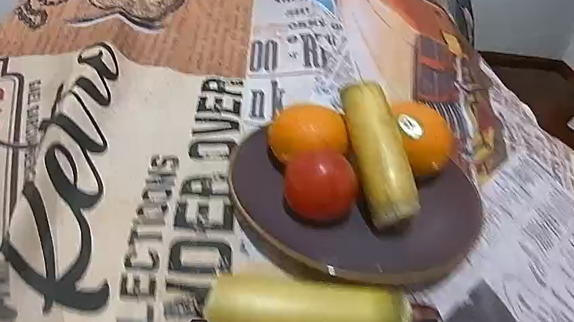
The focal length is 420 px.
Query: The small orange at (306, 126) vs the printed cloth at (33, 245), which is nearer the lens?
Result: The printed cloth
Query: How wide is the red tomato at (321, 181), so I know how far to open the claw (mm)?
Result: Roughly 48 mm
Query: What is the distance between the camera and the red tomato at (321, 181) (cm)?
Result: Roughly 26.5 cm
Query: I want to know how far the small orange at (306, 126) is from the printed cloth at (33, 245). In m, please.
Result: Roughly 0.210 m
